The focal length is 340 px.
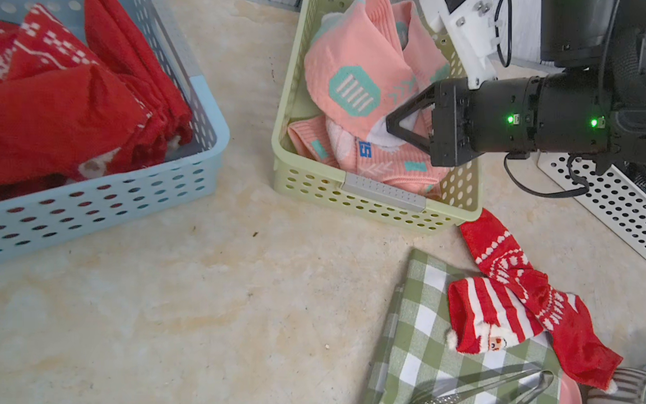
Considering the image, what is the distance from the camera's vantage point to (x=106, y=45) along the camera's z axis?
31.5cm

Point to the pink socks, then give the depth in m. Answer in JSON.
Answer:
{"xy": [360, 42], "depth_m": 0.307}

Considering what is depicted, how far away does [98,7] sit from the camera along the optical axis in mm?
305

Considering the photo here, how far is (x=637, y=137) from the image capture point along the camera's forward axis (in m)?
0.166

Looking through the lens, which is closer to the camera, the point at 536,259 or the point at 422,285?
the point at 422,285

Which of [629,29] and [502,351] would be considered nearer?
[629,29]

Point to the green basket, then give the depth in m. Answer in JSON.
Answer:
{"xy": [310, 183], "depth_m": 0.316}

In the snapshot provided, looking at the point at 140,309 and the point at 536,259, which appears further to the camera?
the point at 536,259

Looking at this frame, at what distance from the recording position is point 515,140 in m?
0.238

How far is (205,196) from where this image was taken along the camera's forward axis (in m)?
0.343

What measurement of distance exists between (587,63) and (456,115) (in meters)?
0.089

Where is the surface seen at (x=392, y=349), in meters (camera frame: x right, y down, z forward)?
(0.066, 0.128, 0.295)

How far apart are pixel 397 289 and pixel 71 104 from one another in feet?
0.957

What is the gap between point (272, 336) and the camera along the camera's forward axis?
30.4cm

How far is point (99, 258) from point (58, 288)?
0.031 m

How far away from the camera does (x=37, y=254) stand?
295 mm

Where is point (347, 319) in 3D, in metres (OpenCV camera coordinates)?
(0.026, 0.109, 0.324)

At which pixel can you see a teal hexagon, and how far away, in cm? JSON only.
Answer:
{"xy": [353, 90], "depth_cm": 32.4}

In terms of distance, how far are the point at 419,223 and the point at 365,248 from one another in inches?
2.56

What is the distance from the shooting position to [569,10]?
0.608 ft
